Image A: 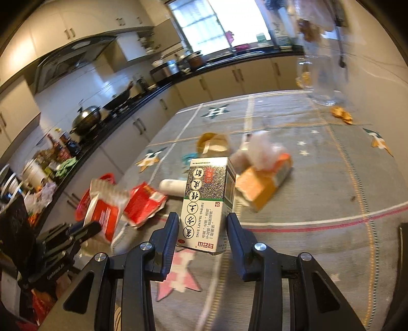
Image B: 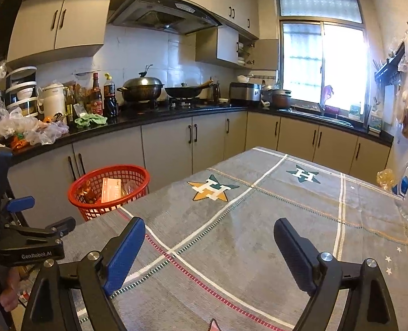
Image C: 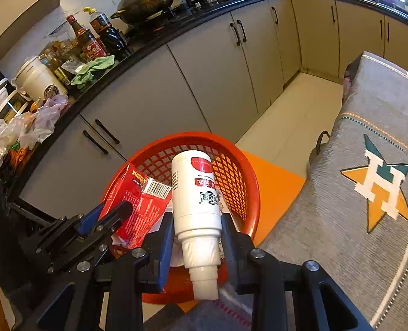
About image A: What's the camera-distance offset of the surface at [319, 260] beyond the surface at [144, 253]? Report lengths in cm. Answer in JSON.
{"estimate_cm": 5.0}
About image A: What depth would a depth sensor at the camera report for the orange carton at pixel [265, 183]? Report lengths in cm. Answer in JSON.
{"estimate_cm": 20.6}
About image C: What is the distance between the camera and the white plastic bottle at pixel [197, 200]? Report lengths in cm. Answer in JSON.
{"estimate_cm": 11.4}
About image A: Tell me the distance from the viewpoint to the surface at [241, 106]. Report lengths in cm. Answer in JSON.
{"estimate_cm": 46.8}
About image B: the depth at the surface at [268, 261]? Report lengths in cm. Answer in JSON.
{"estimate_cm": 20.0}
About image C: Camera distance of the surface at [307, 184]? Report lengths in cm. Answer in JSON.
{"estimate_cm": 14.9}
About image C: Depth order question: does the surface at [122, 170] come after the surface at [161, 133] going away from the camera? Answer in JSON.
{"estimate": false}
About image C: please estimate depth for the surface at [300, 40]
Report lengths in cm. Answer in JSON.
{"estimate_cm": 108.1}
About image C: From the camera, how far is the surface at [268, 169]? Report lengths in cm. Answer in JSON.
{"estimate_cm": 36.1}
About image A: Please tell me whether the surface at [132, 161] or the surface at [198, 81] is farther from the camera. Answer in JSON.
{"estimate": "surface at [198, 81]"}
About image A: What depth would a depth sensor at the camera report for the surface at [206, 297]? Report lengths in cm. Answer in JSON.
{"estimate_cm": 14.5}
